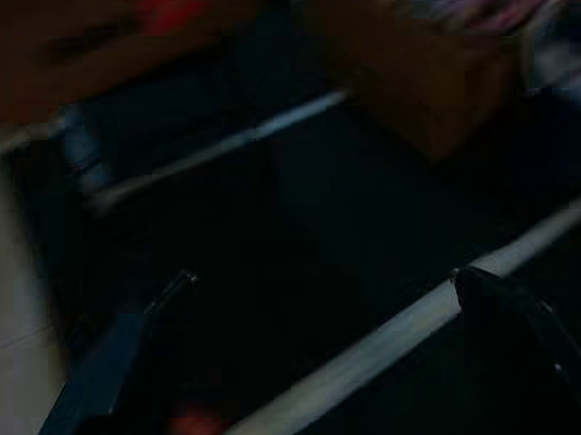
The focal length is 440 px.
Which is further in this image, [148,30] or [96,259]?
[96,259]

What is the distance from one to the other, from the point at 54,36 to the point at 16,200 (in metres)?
0.626

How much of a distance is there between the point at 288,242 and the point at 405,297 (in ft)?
0.876

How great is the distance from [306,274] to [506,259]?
415mm

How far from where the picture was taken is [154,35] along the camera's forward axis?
2.163ft

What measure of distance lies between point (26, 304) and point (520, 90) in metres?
1.119

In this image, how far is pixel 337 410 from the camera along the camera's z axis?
0.749m

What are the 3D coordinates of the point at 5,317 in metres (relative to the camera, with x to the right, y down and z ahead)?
(-0.565, 0.199, 0.879)

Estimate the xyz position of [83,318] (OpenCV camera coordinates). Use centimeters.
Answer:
(-40.6, 19.8, 86.7)

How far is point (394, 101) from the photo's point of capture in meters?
1.047

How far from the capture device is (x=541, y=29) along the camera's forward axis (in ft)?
2.824

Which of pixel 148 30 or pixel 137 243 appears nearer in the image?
pixel 148 30

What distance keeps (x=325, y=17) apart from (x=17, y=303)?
91.4 centimetres

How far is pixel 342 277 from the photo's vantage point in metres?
0.898

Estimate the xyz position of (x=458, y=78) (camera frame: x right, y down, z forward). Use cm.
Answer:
(33.2, -27.4, 87.3)

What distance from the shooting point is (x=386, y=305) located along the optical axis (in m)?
0.860

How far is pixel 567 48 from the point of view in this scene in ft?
3.032

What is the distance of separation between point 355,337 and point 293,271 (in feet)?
0.600

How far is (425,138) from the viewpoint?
41.21 inches

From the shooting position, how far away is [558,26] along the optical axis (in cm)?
90.2
